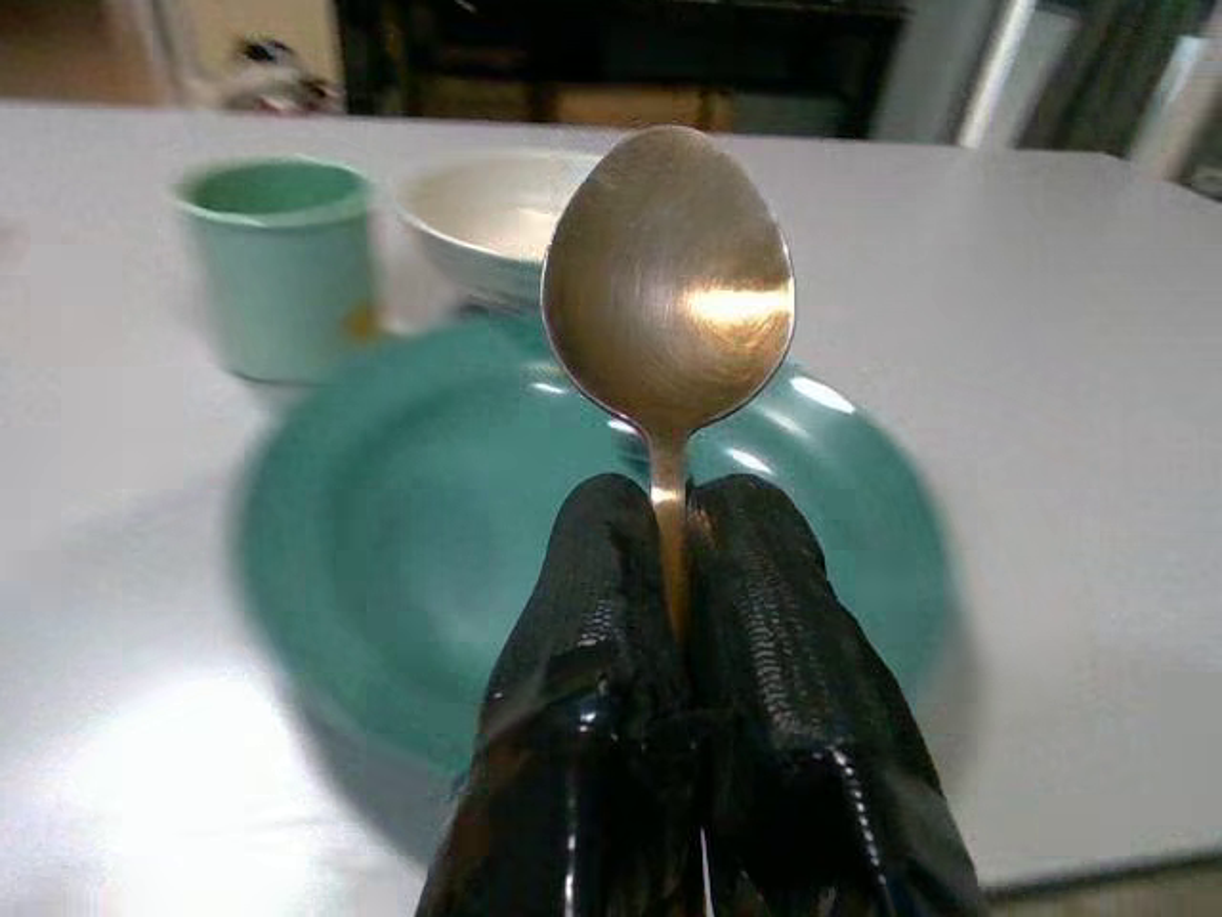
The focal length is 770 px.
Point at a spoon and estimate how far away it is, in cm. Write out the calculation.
Position in the image: (667, 277)
Edges: (604, 408), (792, 328)
Size in pixels = √((792 − 604)² + (408 − 328)²) = 204 px
Actual size ≈ 3.2 cm
Distance = focal length × actual size ÷ size in pixels = 770 × 3.2 ÷ 204 = 12.1 cm
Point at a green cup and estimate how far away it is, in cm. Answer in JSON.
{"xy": [281, 258], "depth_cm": 30.3}
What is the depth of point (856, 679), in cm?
6.3
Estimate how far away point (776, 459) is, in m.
0.30
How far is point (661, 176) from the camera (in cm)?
12.8
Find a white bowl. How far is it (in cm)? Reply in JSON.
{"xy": [493, 216], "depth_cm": 42.4}
